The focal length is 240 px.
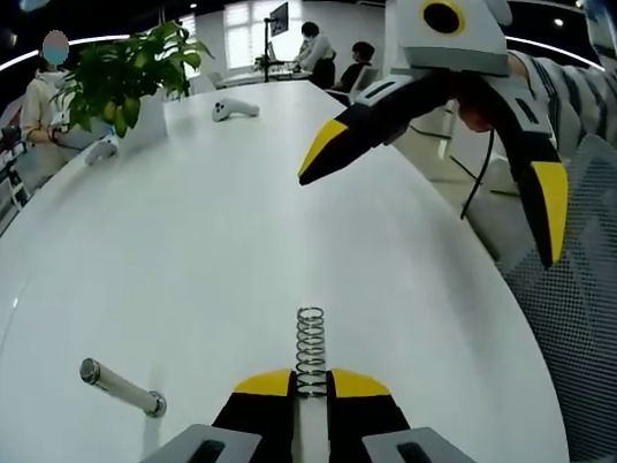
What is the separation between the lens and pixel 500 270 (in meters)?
0.170

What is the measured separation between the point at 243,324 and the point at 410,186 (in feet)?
0.772

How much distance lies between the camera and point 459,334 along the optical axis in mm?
125

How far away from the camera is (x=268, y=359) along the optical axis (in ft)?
0.397

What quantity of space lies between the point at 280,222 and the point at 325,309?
0.312 ft

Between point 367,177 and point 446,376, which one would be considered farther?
point 367,177

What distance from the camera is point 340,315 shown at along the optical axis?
0.470 ft

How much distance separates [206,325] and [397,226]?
0.175 meters

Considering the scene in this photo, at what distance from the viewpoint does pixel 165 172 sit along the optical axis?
0.331 meters

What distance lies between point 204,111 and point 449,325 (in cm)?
90.3

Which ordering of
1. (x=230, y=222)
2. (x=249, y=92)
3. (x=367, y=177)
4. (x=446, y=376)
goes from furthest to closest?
(x=249, y=92), (x=367, y=177), (x=230, y=222), (x=446, y=376)

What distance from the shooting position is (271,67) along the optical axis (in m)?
2.696

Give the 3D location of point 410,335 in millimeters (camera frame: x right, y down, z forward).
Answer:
(62, 62, 129)

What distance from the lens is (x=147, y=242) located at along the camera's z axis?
20.3cm

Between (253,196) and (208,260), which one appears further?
(253,196)

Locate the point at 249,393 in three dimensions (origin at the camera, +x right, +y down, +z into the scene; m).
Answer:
(-0.023, 0.060, 0.075)

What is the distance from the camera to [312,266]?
17.4 centimetres
